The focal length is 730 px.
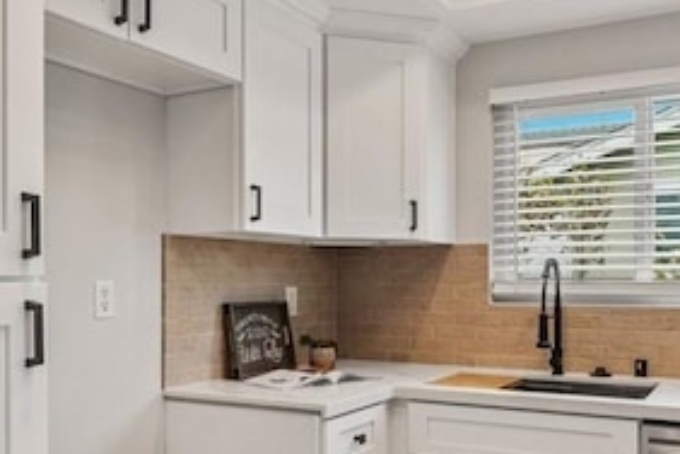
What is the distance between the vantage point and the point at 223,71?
231 cm

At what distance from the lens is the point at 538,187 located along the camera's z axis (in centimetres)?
305

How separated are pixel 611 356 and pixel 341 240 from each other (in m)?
1.16

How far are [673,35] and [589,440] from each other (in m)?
1.57

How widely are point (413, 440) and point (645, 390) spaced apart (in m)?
0.83

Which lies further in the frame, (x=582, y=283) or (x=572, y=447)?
(x=582, y=283)

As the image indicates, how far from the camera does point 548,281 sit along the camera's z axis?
2966 mm

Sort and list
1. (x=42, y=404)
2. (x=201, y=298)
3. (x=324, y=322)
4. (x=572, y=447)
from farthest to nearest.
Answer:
1. (x=324, y=322)
2. (x=201, y=298)
3. (x=572, y=447)
4. (x=42, y=404)

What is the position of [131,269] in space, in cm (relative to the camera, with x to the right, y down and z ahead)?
(-67, 14, 240)

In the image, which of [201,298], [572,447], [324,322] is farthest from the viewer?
[324,322]

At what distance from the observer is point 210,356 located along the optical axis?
2660mm

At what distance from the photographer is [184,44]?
2156 millimetres

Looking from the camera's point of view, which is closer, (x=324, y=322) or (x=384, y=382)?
(x=384, y=382)

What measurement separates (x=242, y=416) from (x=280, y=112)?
103 cm

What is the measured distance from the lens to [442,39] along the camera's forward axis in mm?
2986

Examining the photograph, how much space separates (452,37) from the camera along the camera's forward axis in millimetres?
3019

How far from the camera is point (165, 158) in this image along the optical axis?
8.30 ft

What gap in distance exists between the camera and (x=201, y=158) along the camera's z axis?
2.46m

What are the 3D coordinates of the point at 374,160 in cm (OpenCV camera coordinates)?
(14, -25, 286)

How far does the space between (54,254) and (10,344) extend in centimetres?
89

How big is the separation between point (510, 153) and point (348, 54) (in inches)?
32.3

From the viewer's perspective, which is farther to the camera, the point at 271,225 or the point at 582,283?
the point at 582,283

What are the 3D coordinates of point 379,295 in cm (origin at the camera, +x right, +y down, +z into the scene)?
(19, 32, 331)
